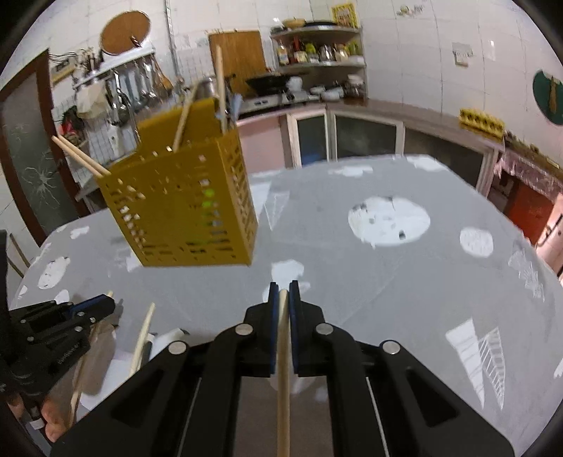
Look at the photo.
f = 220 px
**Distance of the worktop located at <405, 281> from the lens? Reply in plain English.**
I'd say 178 millimetres.

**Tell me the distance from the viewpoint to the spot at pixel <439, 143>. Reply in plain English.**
Looks like 821 millimetres.

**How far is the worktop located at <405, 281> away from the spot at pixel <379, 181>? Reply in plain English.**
Around 196 millimetres.

